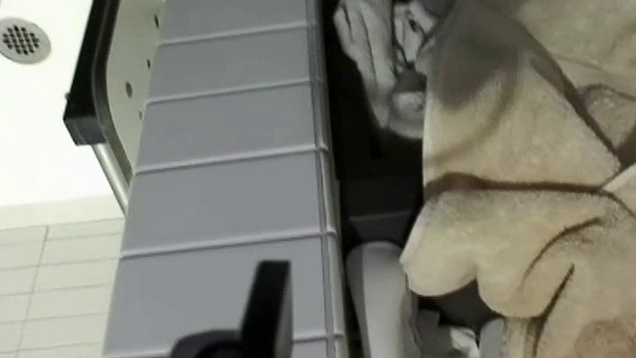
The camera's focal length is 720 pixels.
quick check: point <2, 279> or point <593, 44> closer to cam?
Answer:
point <593, 44>
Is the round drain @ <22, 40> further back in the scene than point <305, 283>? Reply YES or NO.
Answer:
YES
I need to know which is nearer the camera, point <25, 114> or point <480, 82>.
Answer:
point <480, 82>
